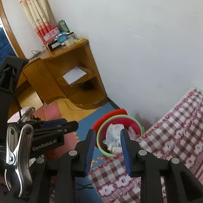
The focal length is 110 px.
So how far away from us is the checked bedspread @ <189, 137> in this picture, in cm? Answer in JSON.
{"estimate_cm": 17.5}
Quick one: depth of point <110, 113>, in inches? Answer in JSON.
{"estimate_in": 25.2}
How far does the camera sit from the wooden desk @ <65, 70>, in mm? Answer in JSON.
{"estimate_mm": 1237}
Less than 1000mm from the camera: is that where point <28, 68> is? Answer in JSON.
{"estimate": false}
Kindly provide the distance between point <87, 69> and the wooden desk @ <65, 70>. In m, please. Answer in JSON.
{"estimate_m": 0.312}
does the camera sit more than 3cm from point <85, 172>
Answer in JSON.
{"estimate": true}
